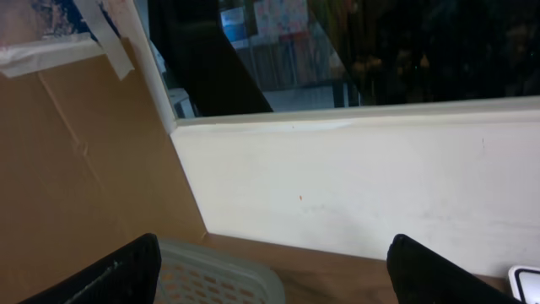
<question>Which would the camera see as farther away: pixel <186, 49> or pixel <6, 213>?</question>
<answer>Pixel <186, 49></answer>
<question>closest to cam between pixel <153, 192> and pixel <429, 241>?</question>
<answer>Pixel <429, 241></answer>
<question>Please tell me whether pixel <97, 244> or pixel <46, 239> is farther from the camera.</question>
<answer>Pixel <97, 244></answer>
